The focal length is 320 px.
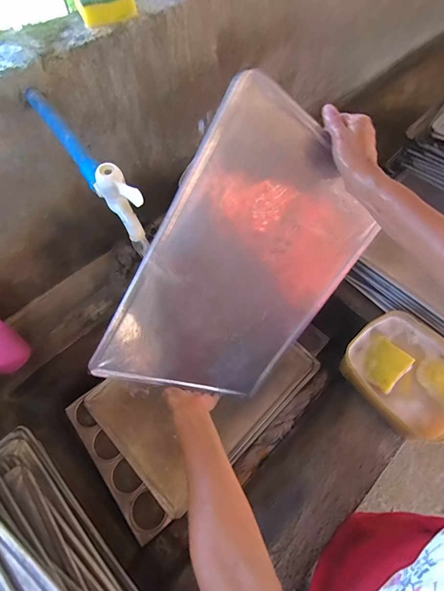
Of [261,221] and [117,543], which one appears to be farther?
[117,543]

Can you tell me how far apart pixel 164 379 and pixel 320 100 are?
3.037 feet

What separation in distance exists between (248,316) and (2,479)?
440mm

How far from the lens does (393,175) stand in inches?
33.32

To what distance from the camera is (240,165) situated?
0.410m

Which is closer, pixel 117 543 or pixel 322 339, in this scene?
pixel 117 543

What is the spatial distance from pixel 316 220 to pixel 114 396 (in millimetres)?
596

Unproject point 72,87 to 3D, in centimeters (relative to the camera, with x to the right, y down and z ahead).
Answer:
(-22.3, -31.1, 48.4)

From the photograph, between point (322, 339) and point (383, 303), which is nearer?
point (383, 303)

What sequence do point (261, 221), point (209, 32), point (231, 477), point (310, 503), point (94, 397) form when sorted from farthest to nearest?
point (94, 397) > point (209, 32) > point (310, 503) > point (261, 221) > point (231, 477)

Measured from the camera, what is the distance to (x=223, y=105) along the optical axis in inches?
14.27

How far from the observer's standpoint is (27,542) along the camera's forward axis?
41.8 cm

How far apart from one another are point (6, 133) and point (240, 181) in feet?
1.133

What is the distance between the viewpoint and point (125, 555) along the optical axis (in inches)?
24.36

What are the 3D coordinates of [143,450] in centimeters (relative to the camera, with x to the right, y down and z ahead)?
(-17.3, 33.8, 70.8)

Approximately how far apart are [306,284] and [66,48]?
0.501 metres

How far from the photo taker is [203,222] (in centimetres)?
42.3

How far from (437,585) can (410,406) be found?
1.264ft

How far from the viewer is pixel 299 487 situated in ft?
1.739

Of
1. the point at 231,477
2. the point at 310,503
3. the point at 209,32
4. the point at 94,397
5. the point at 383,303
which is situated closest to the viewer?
the point at 231,477

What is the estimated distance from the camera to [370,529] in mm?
577

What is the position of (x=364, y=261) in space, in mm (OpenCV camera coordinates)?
(298, -71, 677)

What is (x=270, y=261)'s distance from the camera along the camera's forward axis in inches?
20.49
